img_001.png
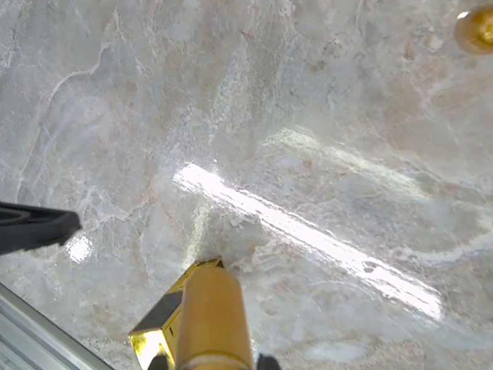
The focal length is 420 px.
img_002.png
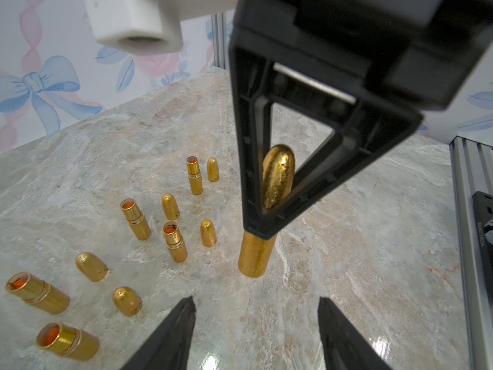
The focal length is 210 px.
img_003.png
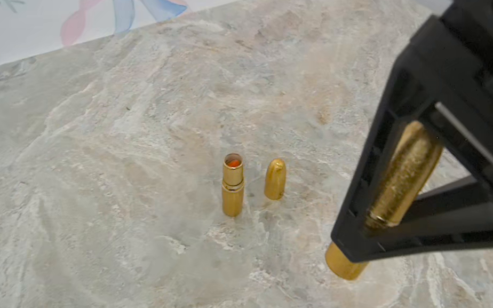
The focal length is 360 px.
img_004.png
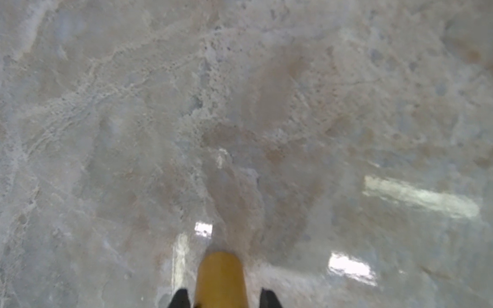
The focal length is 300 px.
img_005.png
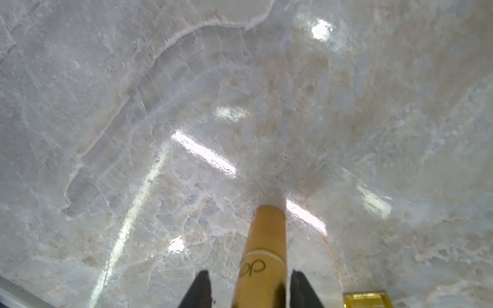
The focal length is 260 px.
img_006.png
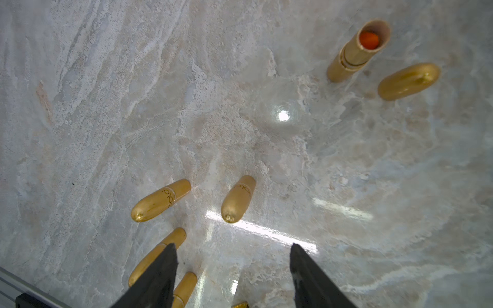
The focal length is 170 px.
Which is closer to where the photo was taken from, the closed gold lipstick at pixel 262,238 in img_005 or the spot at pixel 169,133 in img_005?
The closed gold lipstick at pixel 262,238 in img_005.
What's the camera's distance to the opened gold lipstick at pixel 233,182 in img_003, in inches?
11.7 inches.
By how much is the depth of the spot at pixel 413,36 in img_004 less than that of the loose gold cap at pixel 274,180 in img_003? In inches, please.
9.5 inches.
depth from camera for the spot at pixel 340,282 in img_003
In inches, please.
11.4 inches.
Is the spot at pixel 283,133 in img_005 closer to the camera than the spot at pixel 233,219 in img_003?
Yes.
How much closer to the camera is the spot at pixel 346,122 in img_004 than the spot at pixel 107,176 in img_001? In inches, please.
7.7 inches.
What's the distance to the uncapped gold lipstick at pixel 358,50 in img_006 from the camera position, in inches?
4.1 inches.
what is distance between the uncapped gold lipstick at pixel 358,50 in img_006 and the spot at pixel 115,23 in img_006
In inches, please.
9.8 inches.
